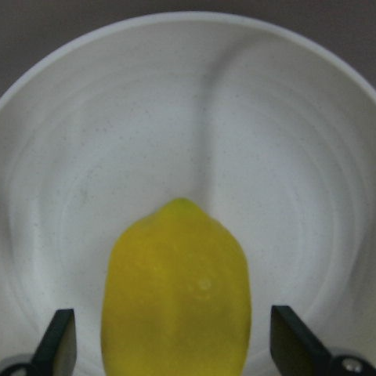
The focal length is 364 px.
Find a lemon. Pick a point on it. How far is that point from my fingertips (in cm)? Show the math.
Where the fingertips would meet: pixel (171, 320), depth ≈ 16.0 cm
Lemon: pixel (175, 290), depth ≈ 11.9 cm
Ahead = object depth - fingertip depth = 11.9 - 16.0 = -4.1 cm
Right of the fingertips ≈ -0.2 cm
Down from the fingertips ≈ -2.5 cm
Straight-line distance = √(ahead² + right² + down²) = √((-4.1)² + (-0.2)² + (-2.5)²) = 4.8 cm
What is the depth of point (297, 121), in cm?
15.2
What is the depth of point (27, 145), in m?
0.156
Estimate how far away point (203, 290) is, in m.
0.118
